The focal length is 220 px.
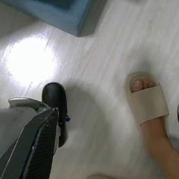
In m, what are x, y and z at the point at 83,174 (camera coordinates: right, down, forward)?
(-0.020, 0.284, 0.727)

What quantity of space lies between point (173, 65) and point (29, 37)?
47.3 cm

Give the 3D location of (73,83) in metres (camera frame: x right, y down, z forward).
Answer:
(-0.052, -0.017, 0.696)

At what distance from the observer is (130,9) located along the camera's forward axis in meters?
0.679

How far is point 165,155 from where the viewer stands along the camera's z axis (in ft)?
1.944

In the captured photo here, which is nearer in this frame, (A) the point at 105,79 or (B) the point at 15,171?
(B) the point at 15,171

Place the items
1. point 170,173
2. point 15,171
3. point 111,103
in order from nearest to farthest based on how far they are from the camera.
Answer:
point 15,171 < point 170,173 < point 111,103

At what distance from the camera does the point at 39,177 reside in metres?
0.082

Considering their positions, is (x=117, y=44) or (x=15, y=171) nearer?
(x=15, y=171)

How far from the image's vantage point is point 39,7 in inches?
18.88

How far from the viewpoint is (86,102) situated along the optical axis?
706 mm

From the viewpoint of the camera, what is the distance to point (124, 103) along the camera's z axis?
724mm

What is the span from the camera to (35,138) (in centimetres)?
8.5

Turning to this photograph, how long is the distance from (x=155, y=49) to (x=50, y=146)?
668mm

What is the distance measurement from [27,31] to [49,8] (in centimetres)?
21.0

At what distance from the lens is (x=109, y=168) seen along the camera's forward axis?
0.734 meters

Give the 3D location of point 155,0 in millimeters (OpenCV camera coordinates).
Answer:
(212, -286, 684)

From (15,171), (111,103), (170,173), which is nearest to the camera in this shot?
(15,171)

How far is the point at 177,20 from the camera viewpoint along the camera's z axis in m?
0.699

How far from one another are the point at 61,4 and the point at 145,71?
0.362m

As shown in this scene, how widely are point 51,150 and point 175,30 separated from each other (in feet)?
2.331

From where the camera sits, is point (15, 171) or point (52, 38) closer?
point (15, 171)

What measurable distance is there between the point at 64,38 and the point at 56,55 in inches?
2.21
